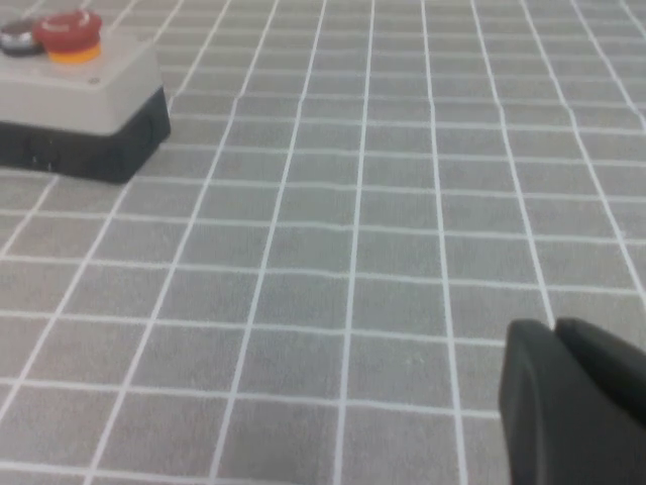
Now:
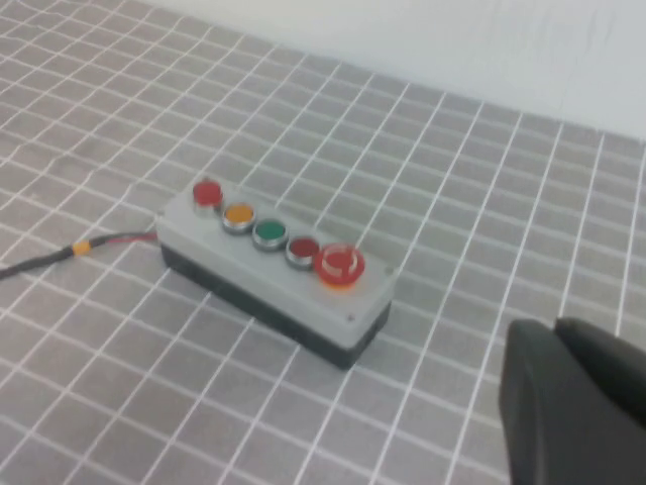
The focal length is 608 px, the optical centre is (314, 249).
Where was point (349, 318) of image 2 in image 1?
[92, 81]
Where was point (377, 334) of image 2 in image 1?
[160, 144]
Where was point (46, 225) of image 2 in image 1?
out of view
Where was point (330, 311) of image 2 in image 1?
[66, 85]
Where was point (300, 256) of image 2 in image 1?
[17, 34]
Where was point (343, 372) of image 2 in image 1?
[120, 186]
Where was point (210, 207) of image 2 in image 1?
out of view
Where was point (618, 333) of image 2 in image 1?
[431, 89]
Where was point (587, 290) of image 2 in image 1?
[392, 66]
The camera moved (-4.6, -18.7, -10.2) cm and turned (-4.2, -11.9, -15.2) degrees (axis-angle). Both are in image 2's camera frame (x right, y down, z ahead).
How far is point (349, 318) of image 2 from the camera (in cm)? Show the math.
In image 1: (92, 81)
Lens distortion: small
Corrected for the turn = (92, 81) rotated by (4.2, 11.9, 15.2) degrees = (277, 6)
Parallax in y = 6 − 318 = -312 px
Pixels from centre = 6 − 249 = -243 px
Depth = (focal length × move down − pixels from centre × move ahead) / parallax = (608 × (-18.7) − (-243) × (-10.2)) / (-312) = (-11369.6 − 2478.6) / (-312) = -13848.2 / (-312) = 44.4 cm
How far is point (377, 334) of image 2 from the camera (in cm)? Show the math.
In image 1: (160, 144)
Lens distortion: small
Corrected for the turn = (160, 144) rotated by (4.2, 11.9, 15.2) degrees = (325, 81)
Parallax in y = 81 − 334 = -253 px
Pixels from centre = 81 − 249 = -168 px
Depth = (focal length × move down − pixels from centre × move ahead) / parallax = (608 × (-18.7) − (-168) × (-10.2)) / (-253) = (-11369.6 − 1713.6) / (-253) = -13083.2 / (-253) = 51.7 cm
